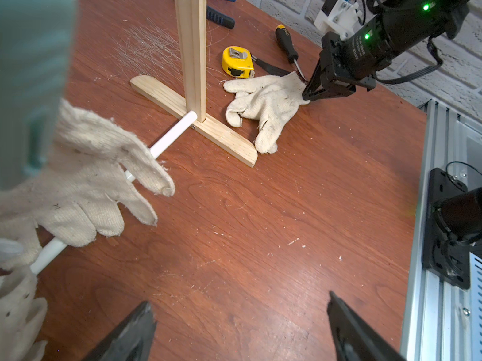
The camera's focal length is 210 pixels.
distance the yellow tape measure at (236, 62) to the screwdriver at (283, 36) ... 148 mm
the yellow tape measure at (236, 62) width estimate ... 56 mm
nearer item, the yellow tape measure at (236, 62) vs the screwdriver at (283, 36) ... the yellow tape measure
